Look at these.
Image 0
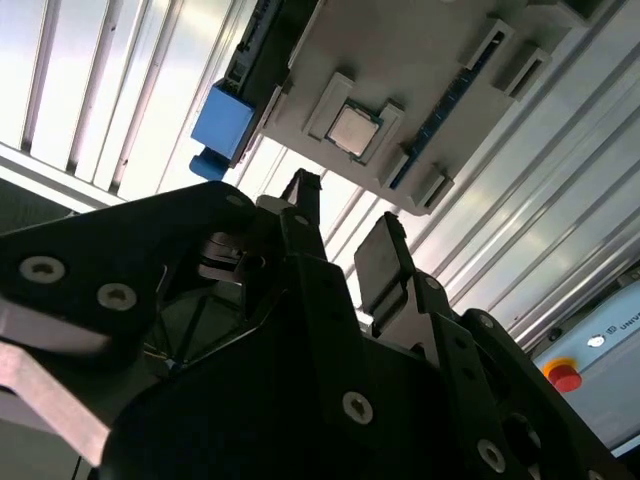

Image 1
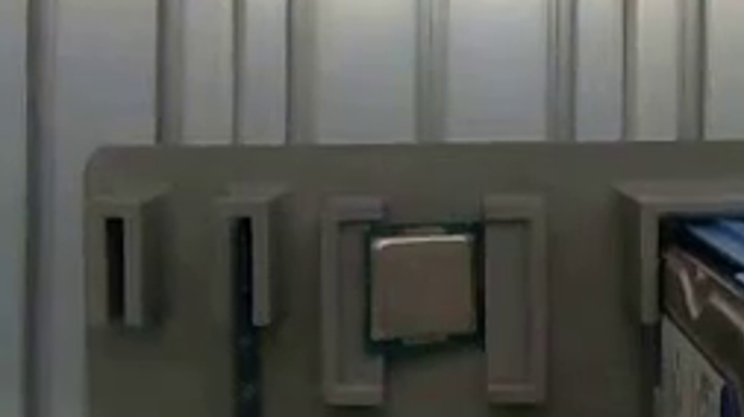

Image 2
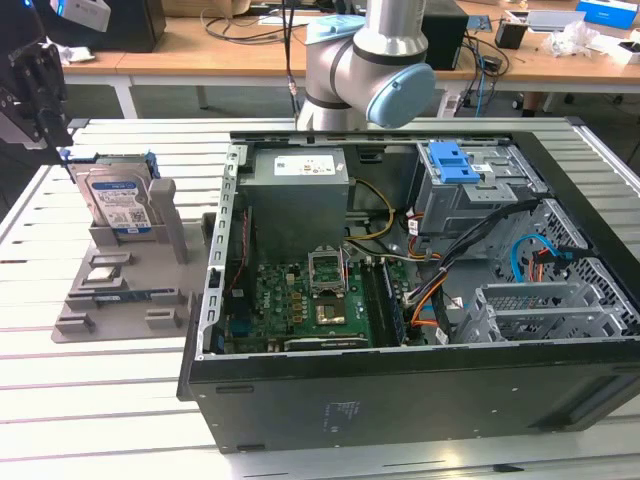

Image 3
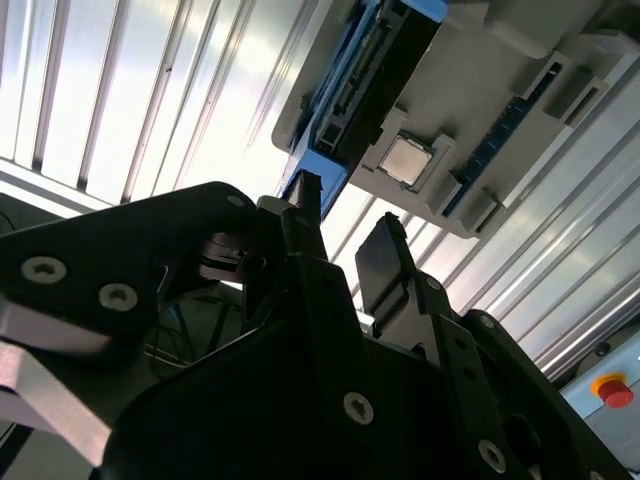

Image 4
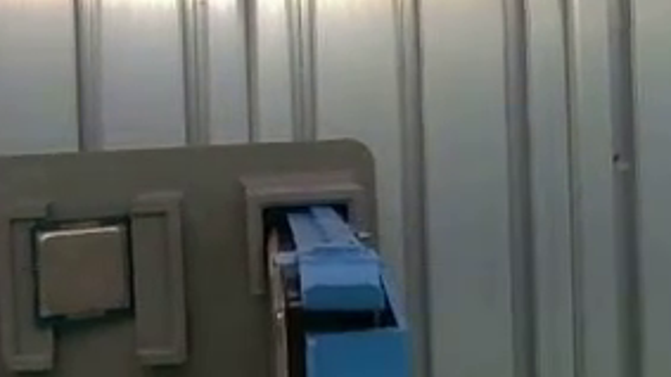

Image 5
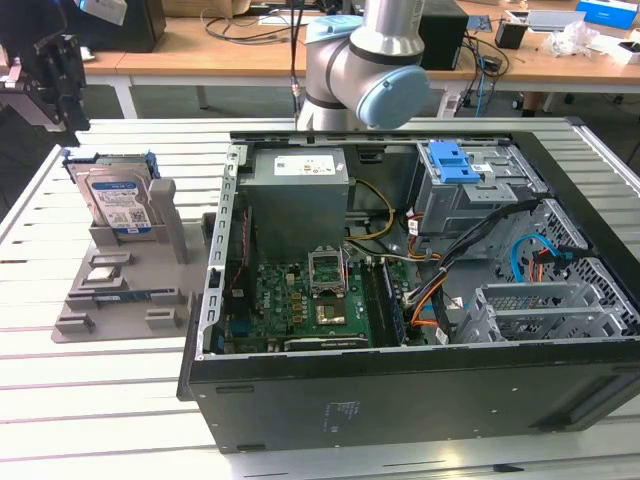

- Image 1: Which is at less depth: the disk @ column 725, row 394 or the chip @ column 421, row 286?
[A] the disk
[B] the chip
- [A] the disk
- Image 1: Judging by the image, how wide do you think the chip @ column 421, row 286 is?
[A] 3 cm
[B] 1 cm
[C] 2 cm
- [A] 3 cm
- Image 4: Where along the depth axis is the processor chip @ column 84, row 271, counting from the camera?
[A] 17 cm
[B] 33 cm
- [B] 33 cm
